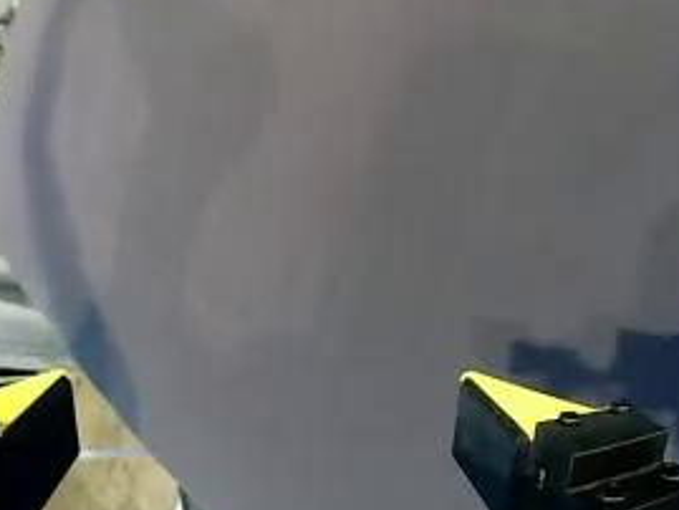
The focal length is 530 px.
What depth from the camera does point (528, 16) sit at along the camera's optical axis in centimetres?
27.2

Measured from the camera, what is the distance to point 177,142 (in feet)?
1.491

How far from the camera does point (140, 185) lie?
1.599 feet

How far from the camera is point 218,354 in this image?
1.365 feet

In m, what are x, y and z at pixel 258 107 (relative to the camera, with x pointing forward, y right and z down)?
(0.394, -0.061, -0.114)

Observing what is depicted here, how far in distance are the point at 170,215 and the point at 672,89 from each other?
402 millimetres

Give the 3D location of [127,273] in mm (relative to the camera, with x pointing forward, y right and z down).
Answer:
(498, -209, 22)

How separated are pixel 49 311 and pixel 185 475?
31.6 cm

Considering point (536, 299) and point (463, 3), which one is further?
point (463, 3)

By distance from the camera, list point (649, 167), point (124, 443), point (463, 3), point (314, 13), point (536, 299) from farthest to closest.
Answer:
point (124, 443) → point (314, 13) → point (463, 3) → point (536, 299) → point (649, 167)

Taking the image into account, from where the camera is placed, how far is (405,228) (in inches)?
12.67

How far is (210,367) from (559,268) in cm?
28.2

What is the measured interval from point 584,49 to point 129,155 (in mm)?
428

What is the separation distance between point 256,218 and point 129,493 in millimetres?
1917

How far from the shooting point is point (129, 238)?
496 mm

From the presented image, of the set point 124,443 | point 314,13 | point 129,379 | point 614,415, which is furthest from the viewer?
point 124,443

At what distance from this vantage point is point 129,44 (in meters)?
0.512

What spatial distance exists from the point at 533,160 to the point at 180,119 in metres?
0.317

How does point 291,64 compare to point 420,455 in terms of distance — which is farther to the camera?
point 291,64

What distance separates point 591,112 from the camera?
0.254m

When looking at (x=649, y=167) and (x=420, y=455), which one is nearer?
(x=649, y=167)

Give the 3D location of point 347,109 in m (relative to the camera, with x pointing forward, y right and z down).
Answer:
(0.347, 0.006, -0.097)

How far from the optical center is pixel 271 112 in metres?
0.388
